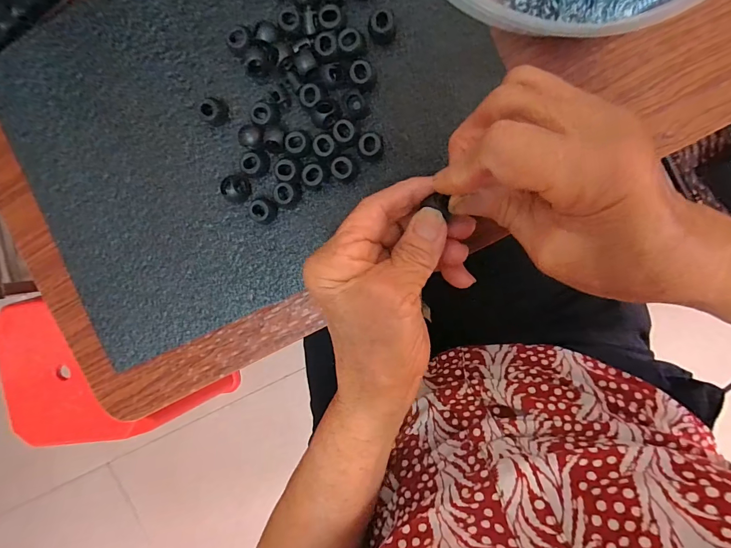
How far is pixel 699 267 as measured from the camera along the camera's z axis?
0.15 m

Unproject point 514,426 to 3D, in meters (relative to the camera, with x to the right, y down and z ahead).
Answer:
(0.100, 0.103, 0.254)

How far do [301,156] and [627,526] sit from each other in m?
0.27

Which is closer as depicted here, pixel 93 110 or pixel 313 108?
pixel 313 108

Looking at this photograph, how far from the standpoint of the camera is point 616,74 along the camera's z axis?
23.4 cm

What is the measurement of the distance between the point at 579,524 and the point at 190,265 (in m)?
0.28

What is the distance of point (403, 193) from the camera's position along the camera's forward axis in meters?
0.20

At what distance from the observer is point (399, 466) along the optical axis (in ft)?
0.94

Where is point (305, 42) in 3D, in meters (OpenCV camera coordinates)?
(-0.038, -0.147, 0.238)

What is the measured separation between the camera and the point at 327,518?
9.30 inches

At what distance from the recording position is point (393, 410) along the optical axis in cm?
19.4

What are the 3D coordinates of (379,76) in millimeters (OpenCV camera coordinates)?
(9, -127, 242)

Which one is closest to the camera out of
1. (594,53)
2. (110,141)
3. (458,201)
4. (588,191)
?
(588,191)

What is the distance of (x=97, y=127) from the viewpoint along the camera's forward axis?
0.27m

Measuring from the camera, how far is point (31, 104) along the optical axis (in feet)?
0.91

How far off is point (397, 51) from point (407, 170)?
7.5cm

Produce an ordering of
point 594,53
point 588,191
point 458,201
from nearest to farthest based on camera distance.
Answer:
point 588,191
point 458,201
point 594,53

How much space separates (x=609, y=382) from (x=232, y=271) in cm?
28.7

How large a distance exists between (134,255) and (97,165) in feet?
0.24

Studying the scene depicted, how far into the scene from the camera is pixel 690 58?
22.7cm

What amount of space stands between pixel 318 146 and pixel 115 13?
0.597 ft

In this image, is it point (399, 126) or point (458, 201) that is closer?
point (458, 201)

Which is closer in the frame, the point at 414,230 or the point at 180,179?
the point at 414,230
